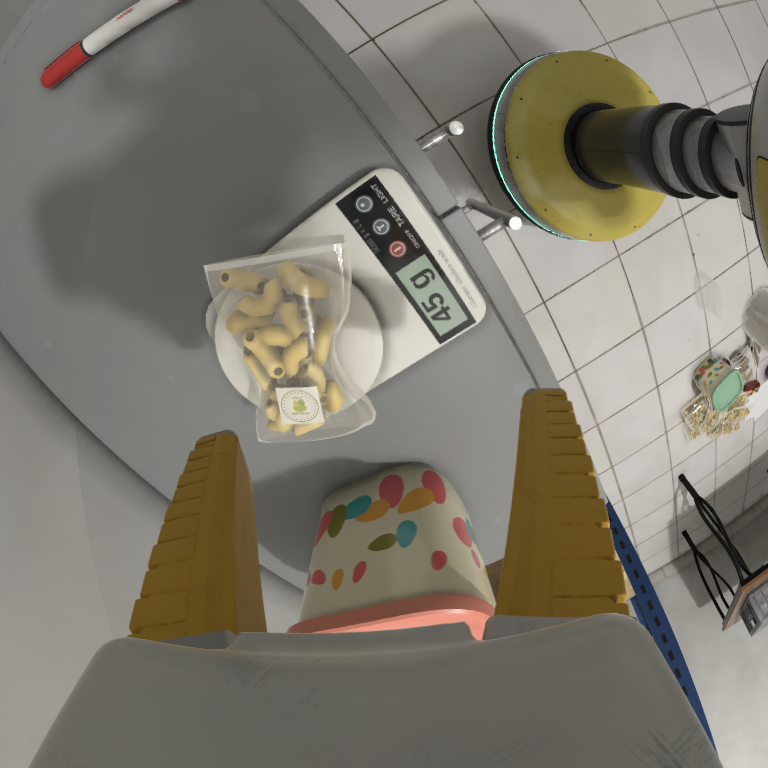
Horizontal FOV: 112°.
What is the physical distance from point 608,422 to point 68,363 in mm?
1625

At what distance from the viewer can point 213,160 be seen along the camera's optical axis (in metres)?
0.225

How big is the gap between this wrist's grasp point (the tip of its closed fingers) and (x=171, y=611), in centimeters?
11.5

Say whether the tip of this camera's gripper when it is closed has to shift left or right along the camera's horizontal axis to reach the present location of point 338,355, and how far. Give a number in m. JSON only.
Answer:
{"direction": "left", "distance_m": 0.030}

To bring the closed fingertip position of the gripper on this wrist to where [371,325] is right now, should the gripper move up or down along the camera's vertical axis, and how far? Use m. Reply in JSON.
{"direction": "up", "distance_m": 0.063}

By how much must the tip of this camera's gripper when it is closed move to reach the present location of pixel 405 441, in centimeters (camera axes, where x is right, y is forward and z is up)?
(2.1, 19.0, -2.8)

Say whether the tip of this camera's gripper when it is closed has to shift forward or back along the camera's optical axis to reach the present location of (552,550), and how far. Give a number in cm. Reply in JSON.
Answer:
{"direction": "back", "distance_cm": 10.0}

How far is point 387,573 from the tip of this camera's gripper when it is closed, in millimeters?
150

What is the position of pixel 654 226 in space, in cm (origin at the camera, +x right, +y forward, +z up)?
(86.1, 97.9, 50.1)

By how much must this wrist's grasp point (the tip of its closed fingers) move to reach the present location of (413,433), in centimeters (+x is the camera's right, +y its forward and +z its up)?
(2.8, 18.5, -2.0)

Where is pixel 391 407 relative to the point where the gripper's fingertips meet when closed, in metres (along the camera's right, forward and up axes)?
(0.008, 0.169, 0.004)

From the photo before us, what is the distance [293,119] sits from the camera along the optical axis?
21.4 centimetres

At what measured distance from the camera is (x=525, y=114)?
2.044 feet

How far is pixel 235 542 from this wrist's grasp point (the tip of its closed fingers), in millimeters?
86

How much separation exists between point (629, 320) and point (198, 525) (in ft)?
4.615

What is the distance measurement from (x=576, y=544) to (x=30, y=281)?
43.3 cm

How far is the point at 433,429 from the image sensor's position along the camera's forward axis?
0.350 metres

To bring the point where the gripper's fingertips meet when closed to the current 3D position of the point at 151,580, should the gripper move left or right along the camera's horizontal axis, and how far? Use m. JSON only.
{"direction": "left", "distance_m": 0.051}

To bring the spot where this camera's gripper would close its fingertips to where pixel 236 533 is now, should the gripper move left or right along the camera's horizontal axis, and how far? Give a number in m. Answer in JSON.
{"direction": "left", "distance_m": 0.038}

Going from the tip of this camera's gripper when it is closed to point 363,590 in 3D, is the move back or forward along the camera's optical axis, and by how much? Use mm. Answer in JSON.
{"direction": "forward", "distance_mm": 93}
